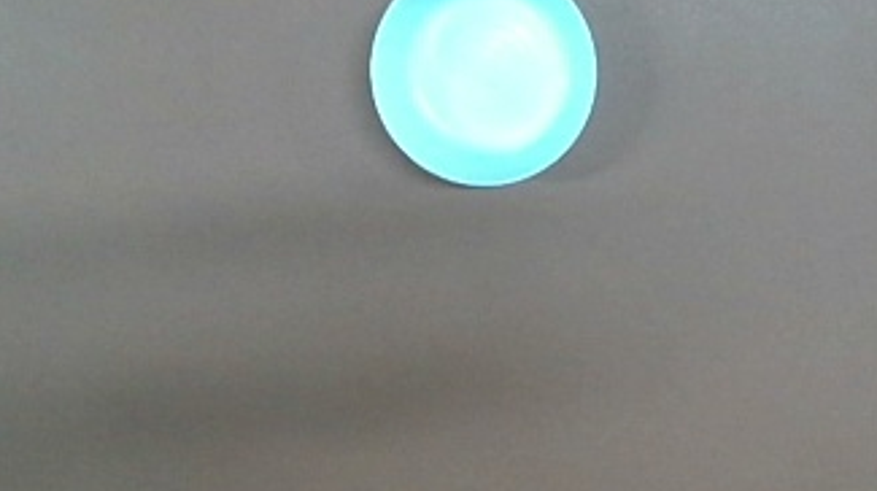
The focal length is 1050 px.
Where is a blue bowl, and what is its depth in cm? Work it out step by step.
Position in the image: (481, 68)
Opposite edges: (371, 72), (597, 72)
Size in the image = 597 − 371 = 226 px
True size ≈ 12.1 cm
Depth = focal length × true size / size in the image = 1050 × 12.1 / 226 = 56.2 cm
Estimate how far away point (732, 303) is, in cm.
61.3
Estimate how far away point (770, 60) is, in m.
0.586
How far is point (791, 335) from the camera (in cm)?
61.7
